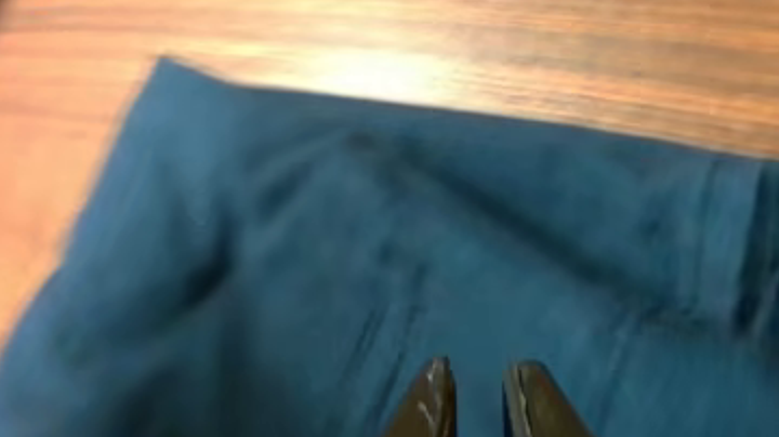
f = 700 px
1. Is the navy garment at [325, 241] positioned to the left or right of the gripper in this frame?
left
